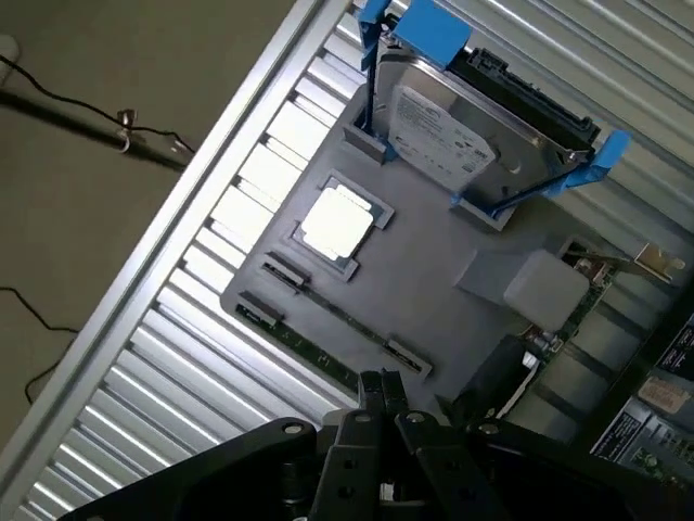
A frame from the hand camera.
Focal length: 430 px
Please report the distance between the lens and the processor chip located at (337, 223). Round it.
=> Approximately 12 in.
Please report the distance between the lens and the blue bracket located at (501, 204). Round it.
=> Approximately 11 in.
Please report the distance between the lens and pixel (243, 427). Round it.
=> Approximately 13 in.
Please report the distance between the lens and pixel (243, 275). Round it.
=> Approximately 13 in.
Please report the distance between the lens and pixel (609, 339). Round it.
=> Approximately 13 in.
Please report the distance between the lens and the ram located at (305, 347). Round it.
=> Approximately 12 in.
